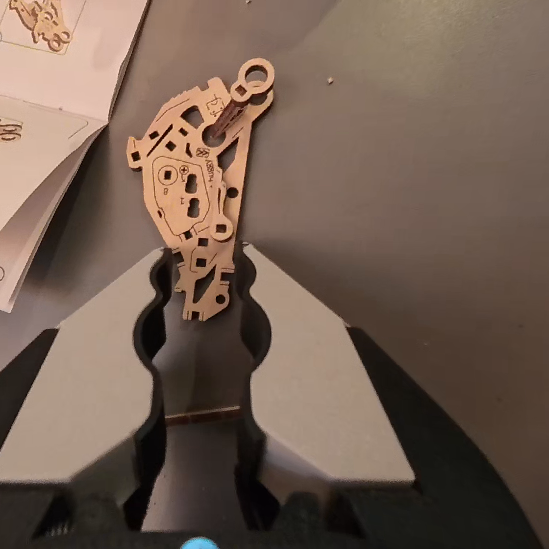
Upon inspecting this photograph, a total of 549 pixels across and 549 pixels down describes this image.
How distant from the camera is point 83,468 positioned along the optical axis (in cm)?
5.8

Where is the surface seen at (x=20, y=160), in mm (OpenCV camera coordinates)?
(-91, -41, 127)

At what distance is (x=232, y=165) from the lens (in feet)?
0.51

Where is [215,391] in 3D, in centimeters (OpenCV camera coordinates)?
(-2.4, 4.5, 14.7)

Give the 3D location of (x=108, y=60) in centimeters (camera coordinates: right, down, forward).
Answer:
(-7.2, -9.0, 15.9)

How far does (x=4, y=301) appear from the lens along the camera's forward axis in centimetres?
12.0

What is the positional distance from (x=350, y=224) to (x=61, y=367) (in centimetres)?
11.7

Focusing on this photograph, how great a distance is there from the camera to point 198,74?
0.536 feet

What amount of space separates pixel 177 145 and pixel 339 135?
0.210 ft

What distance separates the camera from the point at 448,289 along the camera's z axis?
159mm

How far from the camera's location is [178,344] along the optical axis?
0.15m

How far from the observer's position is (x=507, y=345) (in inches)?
6.20

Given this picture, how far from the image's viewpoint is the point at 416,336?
156 millimetres

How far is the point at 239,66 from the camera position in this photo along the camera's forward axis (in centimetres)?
16.5
